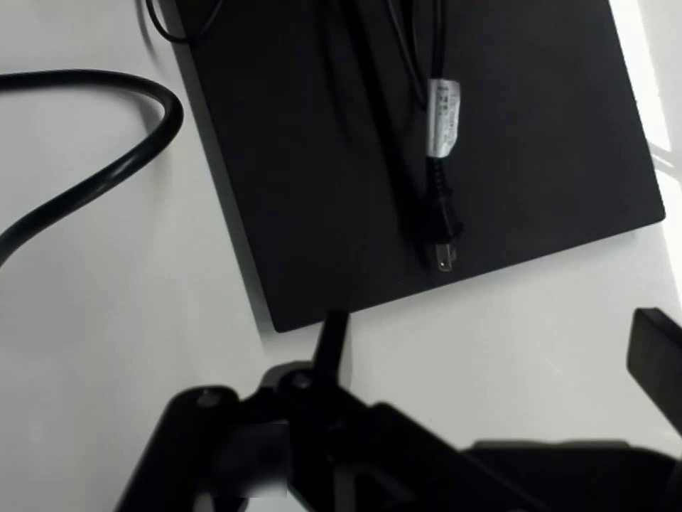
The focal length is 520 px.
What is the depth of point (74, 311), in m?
0.29
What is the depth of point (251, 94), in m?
0.28
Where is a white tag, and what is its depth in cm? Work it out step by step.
Location: (444, 98)
Edges: (440, 157), (445, 79)
Size in pixels = √((445 − 440)² + (157 − 79)²) = 78 px
Physical size ≈ 3.5 cm
Distance from the camera = focal length × physical size / size in pixels = 520 × 3.5 / 78 = 23.3 cm
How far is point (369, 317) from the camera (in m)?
0.30
